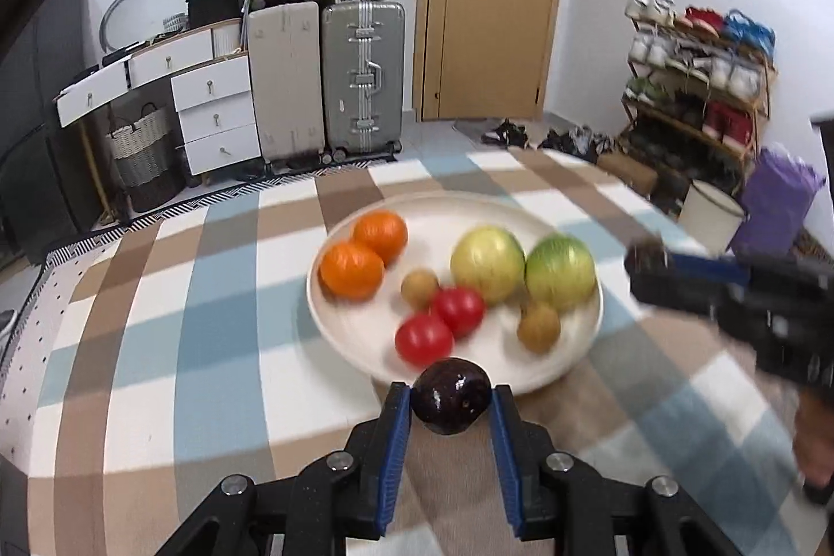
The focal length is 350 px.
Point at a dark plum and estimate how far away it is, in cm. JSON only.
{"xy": [452, 405], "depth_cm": 11.8}
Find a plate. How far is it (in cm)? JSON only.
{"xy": [356, 334], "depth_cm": 23.7}
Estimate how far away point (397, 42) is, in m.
1.252
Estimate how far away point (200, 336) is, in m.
0.225
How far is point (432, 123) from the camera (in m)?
2.136
